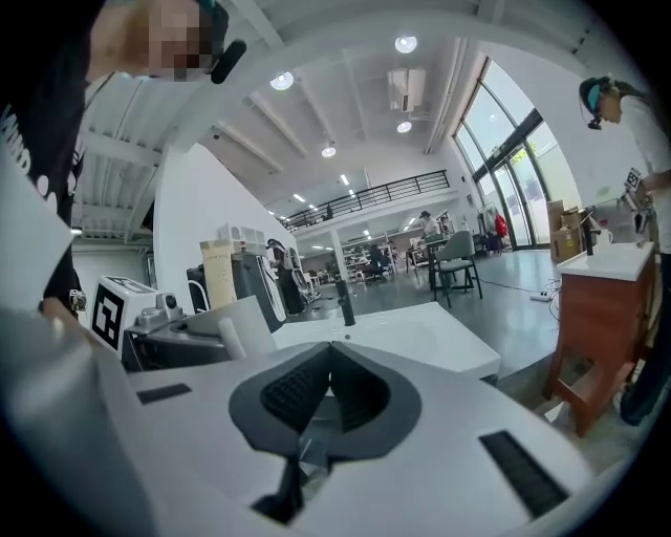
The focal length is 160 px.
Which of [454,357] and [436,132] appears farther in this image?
[436,132]

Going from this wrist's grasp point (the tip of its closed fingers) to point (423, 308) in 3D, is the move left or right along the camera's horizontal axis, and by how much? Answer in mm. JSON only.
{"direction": "right", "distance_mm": 341}

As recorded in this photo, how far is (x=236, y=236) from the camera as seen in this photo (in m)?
2.52

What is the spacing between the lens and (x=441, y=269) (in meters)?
1.57

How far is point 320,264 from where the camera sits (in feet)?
23.35

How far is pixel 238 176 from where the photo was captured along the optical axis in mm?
5882

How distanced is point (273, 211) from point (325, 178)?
10.337ft

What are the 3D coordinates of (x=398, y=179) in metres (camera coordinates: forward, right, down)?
(5.828, 2.664, -3.511)

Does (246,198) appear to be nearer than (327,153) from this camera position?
Yes

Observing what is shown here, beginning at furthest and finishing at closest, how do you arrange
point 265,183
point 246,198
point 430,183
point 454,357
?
point 265,183 → point 430,183 → point 246,198 → point 454,357

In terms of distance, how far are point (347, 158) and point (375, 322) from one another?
283.00 inches

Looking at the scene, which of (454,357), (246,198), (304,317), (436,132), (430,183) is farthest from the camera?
(430,183)

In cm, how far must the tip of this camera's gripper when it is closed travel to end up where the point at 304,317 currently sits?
286.2

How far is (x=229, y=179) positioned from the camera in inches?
108.31

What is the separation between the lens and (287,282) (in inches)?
112.52

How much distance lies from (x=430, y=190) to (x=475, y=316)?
5.80 meters

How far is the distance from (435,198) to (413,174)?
4.575 feet

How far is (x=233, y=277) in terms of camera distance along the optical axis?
1.27 meters

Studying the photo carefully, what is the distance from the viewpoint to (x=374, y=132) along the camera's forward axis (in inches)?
197.48

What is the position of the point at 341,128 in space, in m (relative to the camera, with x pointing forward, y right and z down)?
(4.934, 0.253, -5.201)

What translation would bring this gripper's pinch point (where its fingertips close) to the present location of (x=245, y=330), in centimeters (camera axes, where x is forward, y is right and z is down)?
(1.5, -7.1, 0.5)

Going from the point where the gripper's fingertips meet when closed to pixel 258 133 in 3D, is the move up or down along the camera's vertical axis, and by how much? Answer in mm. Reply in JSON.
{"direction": "up", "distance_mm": 4795}

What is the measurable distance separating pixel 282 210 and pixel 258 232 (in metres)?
4.92

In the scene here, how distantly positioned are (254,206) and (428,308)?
3979 mm

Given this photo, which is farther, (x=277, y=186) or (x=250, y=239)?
(x=277, y=186)

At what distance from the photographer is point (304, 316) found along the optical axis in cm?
280.7

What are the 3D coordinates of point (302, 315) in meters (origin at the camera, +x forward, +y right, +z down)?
(2.926, -0.620, 0.978)
